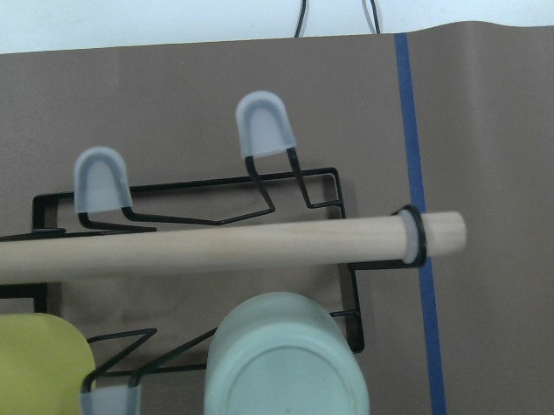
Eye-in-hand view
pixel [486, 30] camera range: 32.6 cm
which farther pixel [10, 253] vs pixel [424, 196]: Pixel [424, 196]
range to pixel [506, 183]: 30.8 cm
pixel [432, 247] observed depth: 12.4 cm
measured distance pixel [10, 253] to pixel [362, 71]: 28.1 cm
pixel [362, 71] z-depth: 32.8 cm
